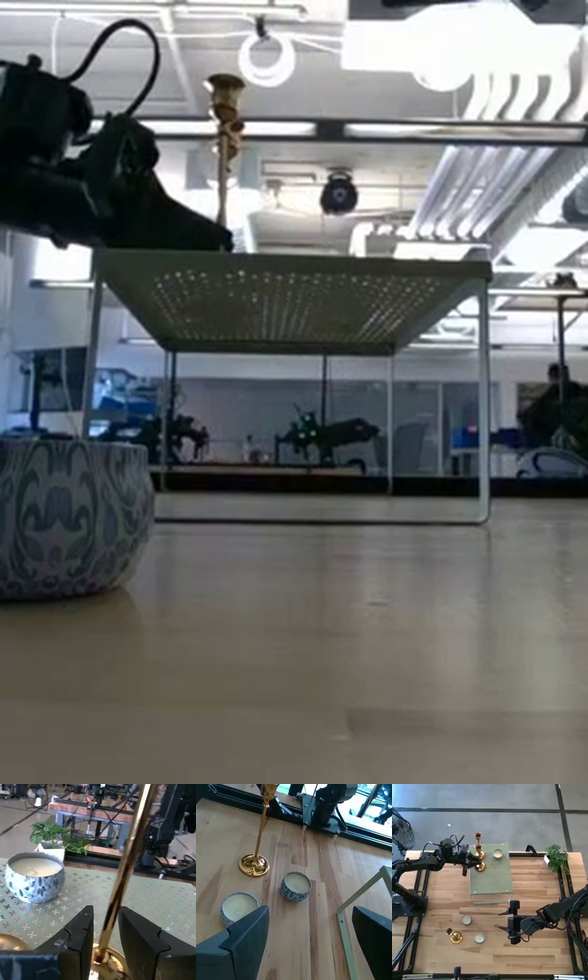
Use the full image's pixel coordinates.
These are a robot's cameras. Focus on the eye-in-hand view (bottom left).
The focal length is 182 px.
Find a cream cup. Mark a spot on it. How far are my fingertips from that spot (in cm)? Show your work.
Where the fingertips would meet: at (107, 917), depth: about 11.0 cm
Cream cup: at (34, 876), depth: about 18.4 cm
Forward = object depth - fingertip depth = 18.4 - 11.0 = 7.4 cm
Right of the fingertips: about -6.7 cm
Down from the fingertips: about -2.9 cm
Distance = sqrt(forward^2 + right^2 + down^2) = sqrt(7.4^2 + (-6.7)^2 + (-2.9)^2) = 10.4 cm
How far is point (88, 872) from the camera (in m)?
0.265
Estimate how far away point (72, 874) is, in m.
0.255
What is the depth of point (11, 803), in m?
4.765
